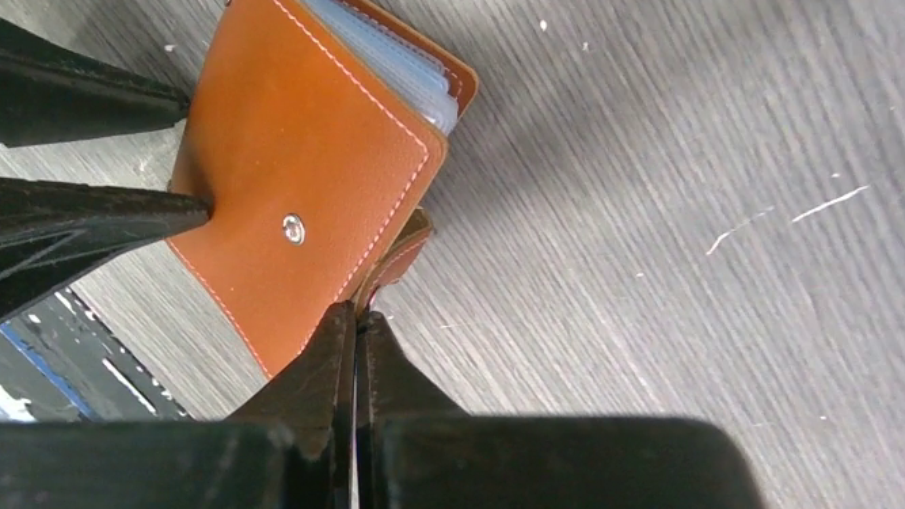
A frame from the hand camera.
**Is the gripper positioned right of where the small metal stud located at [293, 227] is? Write 1 for yes and 0 for no.**
1

**Can you confirm whether the card holder located at [314, 145] is to the right of the gripper? Write 1 for yes and 0 for no.**
0

**Answer up or down. In the frame, which way is the small metal stud from the card holder located at [314, 145]?**
down

**If the gripper moves 0.04 m straight forward, do its fingertips overshoot the position level with the small metal stud? Write 1 for yes and 0 for no.**
1

